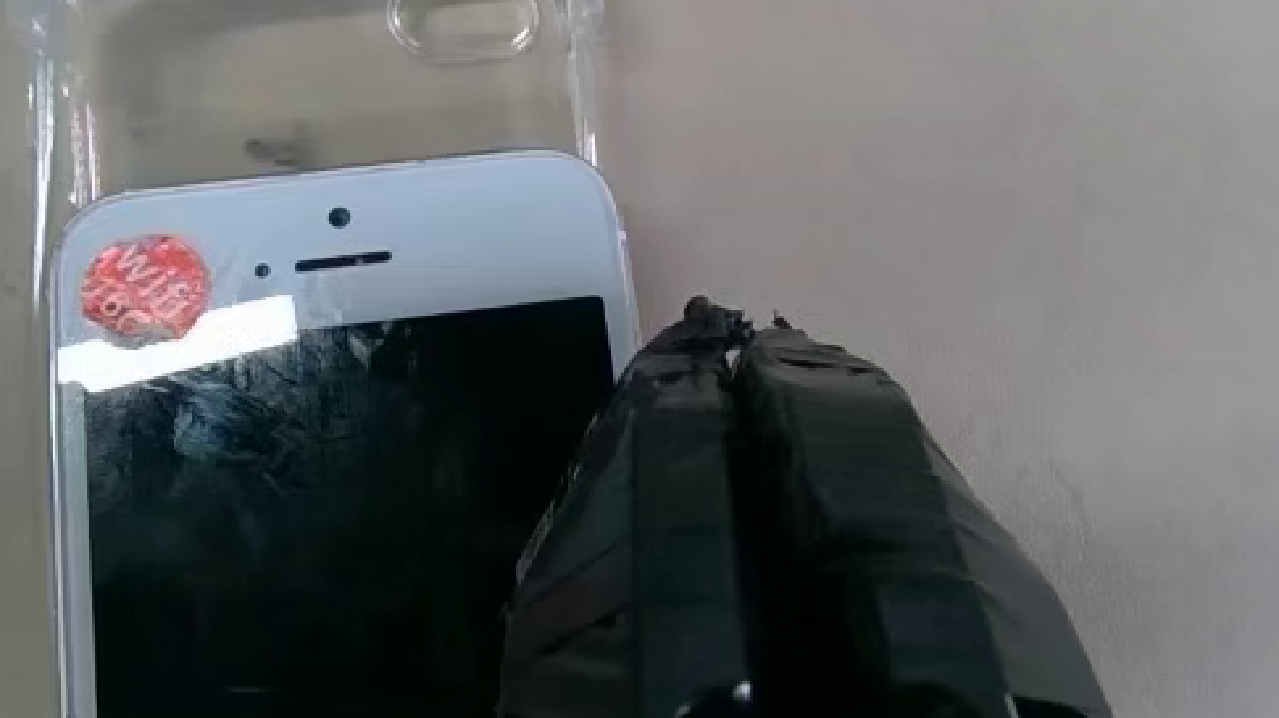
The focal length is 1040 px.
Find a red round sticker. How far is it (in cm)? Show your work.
Location: (148, 285)
Opposite edges: (82, 287), (206, 287)
Size in pixels = 206 − 82 = 124 px
Physical size ≈ 1.1 cm
Depth = focal length × physical size ÷ size in pixels = 1040 × 1.1 ÷ 124 = 9.2 cm
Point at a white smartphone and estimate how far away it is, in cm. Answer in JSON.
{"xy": [330, 390], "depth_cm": 9.6}
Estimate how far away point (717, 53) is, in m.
0.111
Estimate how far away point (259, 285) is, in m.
0.097
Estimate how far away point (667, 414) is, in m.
0.079
